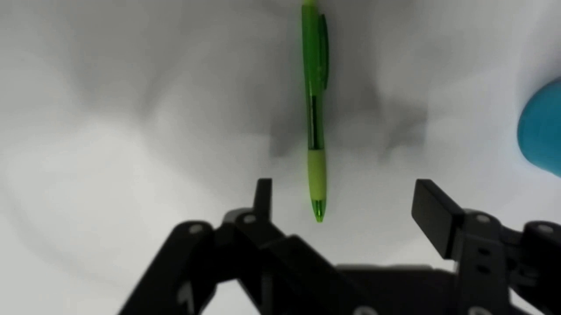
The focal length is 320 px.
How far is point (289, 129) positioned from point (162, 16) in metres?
0.090

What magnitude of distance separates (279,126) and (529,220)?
0.670ft

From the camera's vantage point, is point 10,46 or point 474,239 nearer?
point 474,239

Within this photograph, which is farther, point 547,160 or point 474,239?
point 547,160

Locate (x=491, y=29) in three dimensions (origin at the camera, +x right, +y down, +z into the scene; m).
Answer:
(0.125, -0.078, 0.194)

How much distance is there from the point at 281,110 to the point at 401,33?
82mm

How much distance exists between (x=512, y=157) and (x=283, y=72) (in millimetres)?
171

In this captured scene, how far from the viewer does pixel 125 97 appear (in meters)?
0.174

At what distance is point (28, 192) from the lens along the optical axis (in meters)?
0.180

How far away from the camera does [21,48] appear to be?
16.1 centimetres

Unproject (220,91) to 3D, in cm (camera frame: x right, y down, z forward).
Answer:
(-3.5, -3.8, 17.9)

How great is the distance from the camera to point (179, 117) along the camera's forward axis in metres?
0.180

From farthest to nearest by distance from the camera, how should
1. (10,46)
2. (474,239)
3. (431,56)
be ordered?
(431,56)
(10,46)
(474,239)

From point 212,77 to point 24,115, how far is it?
100 mm

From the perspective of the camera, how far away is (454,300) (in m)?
0.074

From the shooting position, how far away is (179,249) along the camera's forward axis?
0.332 feet

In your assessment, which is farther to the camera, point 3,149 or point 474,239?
point 3,149

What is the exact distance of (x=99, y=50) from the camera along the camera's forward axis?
0.545 feet

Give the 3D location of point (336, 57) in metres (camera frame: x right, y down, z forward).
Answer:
(0.030, -0.058, 0.183)

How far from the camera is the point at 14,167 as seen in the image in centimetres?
17.6

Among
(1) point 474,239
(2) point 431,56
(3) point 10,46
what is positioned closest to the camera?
(1) point 474,239

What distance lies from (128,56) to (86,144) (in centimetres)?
5.4

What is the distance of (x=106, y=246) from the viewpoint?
0.637 ft
